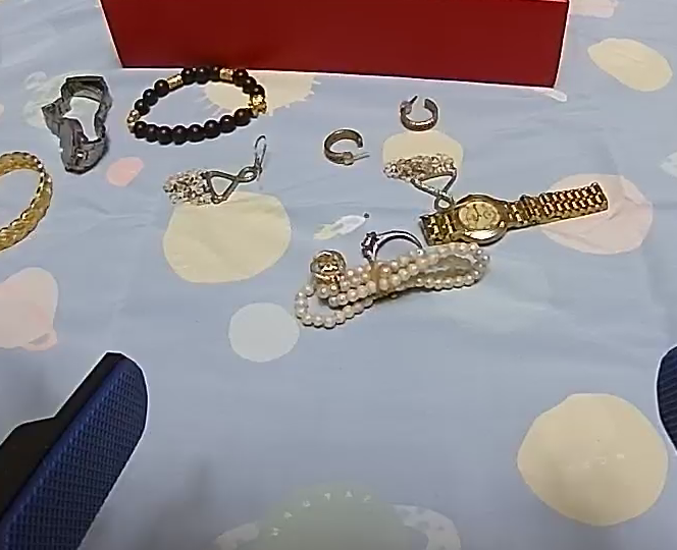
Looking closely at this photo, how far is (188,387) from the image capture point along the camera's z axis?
0.212 m

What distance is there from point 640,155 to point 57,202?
0.270 meters

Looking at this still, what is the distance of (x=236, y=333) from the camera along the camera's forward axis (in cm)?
22.4

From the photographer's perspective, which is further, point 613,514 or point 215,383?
point 215,383

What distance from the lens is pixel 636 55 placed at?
0.298 meters

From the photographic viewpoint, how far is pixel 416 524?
0.177 meters

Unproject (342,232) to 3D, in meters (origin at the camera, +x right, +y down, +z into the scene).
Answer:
(0.001, -0.017, 0.247)

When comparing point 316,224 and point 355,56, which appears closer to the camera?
point 316,224

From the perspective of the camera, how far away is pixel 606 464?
178 mm

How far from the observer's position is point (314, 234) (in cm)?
24.8

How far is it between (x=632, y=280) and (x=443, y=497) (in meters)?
0.108

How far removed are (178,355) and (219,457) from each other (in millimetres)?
43

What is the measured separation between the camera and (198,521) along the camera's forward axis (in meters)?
0.184

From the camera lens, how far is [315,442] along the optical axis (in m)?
0.197

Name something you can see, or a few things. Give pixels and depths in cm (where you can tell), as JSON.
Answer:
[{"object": "silver chain", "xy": [213, 178]}, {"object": "gold watch", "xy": [514, 211], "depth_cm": 24.3}, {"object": "silver watch", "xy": [77, 117], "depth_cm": 31.1}, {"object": "dark bead bracelet", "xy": [197, 104]}, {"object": "empty red box", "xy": [334, 32], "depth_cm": 28.5}, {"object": "pearl string", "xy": [389, 280]}]

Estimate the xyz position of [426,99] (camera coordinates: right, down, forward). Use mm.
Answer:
(41, -83, 287)

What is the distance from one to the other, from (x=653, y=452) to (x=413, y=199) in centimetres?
13.7

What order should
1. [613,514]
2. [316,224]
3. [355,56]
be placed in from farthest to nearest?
[355,56], [316,224], [613,514]
